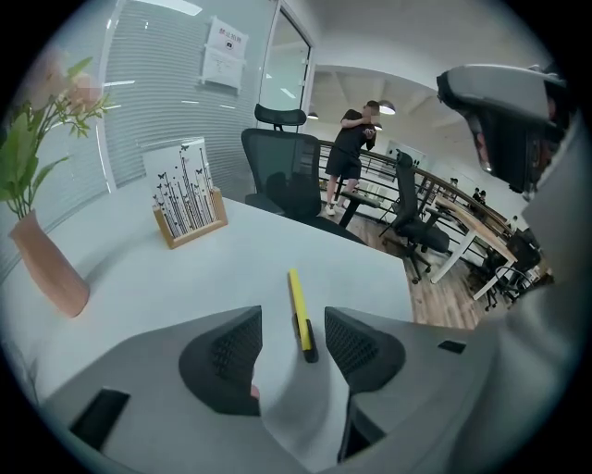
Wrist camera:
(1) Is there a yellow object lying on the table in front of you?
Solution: Yes, a yellow object with a dark end is lying on the table.
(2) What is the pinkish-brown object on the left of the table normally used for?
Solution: Holding flowers
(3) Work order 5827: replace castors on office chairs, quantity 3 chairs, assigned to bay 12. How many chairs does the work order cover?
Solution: 3 chairs
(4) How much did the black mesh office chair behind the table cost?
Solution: I can't tell its price from the photo.
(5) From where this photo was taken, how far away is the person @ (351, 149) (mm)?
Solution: 1552 millimeters
